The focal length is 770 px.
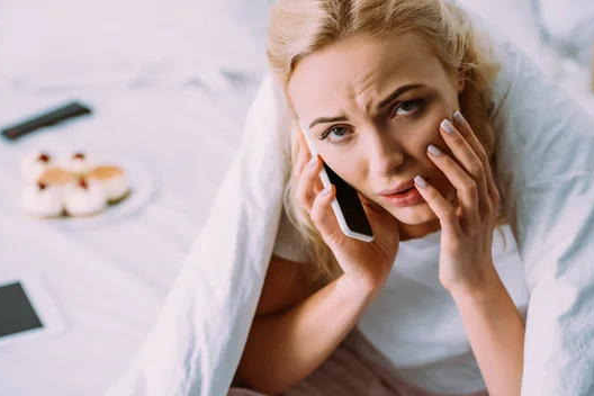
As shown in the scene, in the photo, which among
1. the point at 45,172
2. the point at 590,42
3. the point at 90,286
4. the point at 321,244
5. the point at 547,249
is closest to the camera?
the point at 547,249

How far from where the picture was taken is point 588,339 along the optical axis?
0.81 metres

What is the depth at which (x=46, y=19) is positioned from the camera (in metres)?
2.06

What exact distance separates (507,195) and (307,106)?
10.5 inches

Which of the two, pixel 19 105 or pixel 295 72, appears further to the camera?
pixel 19 105

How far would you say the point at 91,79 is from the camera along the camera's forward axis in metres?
2.05

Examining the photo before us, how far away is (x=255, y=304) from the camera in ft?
3.14

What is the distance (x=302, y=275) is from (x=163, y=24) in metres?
1.21

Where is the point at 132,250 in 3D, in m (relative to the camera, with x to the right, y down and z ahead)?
(-0.30, 0.09, 1.39)

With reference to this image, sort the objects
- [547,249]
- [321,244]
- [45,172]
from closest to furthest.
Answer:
[547,249], [321,244], [45,172]

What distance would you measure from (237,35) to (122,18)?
0.32 metres

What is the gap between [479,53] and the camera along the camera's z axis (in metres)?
0.96

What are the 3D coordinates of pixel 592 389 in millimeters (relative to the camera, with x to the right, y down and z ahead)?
(305, 198, 796)

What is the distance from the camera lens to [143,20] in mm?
2074

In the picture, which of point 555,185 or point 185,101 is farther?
point 185,101

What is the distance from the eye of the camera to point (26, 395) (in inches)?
42.3

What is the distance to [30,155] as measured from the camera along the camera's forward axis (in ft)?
5.34

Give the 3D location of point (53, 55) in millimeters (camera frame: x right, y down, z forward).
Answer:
(-655, -383, 2059)

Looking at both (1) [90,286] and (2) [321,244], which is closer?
(2) [321,244]

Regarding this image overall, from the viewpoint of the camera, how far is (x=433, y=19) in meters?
0.87

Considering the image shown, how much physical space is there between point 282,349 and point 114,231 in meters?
0.58

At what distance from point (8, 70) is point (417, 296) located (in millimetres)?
1446

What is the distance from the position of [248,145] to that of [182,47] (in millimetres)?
1107
